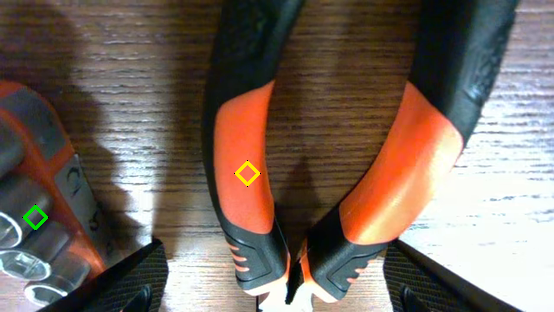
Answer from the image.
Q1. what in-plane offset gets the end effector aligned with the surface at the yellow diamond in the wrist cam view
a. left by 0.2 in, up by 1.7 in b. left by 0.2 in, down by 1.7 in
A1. a

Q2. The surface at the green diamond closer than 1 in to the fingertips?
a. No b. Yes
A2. a

